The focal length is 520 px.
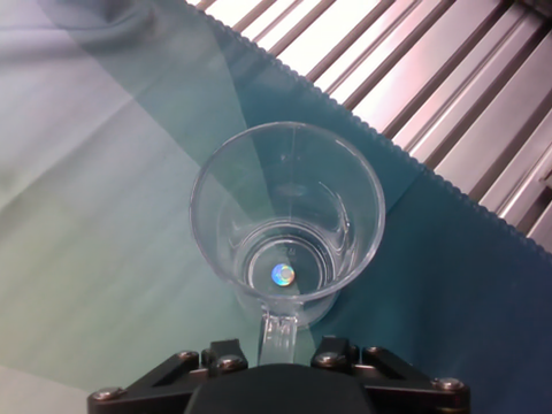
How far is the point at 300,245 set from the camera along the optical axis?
348mm

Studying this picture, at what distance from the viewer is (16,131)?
0.406 meters

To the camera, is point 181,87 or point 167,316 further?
point 181,87

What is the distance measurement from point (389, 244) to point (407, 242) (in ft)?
0.043

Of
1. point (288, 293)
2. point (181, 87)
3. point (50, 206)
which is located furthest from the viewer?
point (181, 87)

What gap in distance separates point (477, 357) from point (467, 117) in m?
0.184

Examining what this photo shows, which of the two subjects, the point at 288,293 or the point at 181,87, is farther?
the point at 181,87

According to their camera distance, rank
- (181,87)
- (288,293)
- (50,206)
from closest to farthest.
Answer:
1. (288,293)
2. (50,206)
3. (181,87)

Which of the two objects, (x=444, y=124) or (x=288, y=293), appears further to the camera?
(x=444, y=124)

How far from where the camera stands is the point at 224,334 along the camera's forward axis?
0.346 meters

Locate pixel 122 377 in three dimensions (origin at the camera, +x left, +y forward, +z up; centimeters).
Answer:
(9.8, 33.6, -10.9)

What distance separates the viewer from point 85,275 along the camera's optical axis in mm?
361

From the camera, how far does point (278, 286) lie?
0.344m

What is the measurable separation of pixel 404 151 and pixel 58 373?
0.285 metres

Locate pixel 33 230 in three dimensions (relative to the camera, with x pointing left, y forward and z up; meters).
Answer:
(0.171, 0.374, -0.017)

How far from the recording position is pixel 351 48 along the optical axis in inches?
17.16

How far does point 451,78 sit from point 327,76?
0.335 feet

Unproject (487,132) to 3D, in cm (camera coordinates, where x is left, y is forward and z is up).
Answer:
(-16.5, 40.4, 5.8)

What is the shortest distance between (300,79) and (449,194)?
14.9 cm

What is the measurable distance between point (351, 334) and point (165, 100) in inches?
9.04

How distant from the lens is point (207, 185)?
0.268m

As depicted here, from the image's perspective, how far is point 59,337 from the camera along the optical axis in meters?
0.346

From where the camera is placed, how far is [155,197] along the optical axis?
1.258ft
